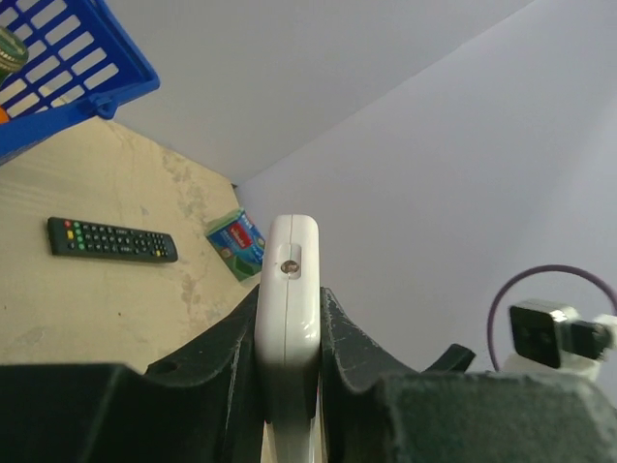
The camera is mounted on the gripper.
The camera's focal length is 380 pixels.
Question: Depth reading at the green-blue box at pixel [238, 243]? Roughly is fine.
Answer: Maybe 73 cm.

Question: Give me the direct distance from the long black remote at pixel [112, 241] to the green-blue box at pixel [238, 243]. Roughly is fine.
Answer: Around 27 cm, point to point.

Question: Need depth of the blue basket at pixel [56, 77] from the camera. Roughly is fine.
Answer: 40 cm or so.

